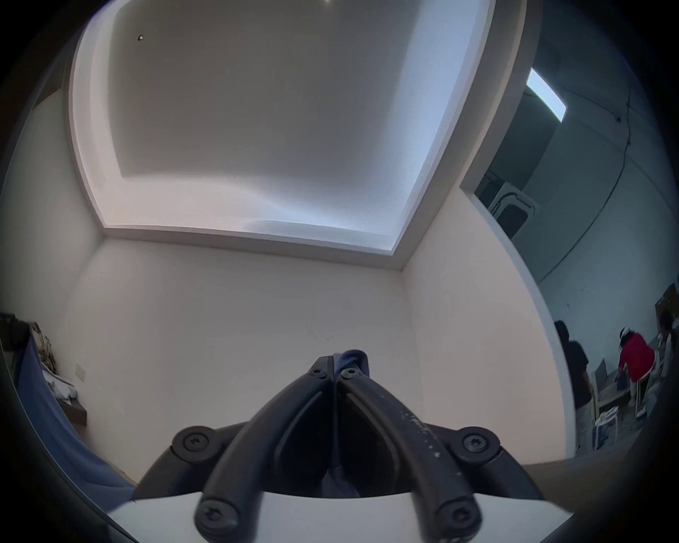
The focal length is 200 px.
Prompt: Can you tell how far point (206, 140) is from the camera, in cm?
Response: 99 centimeters

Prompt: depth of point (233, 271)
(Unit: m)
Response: 1.36 meters

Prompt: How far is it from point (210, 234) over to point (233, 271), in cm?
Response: 35 centimeters

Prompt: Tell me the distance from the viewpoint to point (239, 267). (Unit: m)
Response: 1.39 meters

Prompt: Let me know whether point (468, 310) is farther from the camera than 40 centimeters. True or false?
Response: True

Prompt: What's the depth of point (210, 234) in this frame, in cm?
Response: 132 centimeters

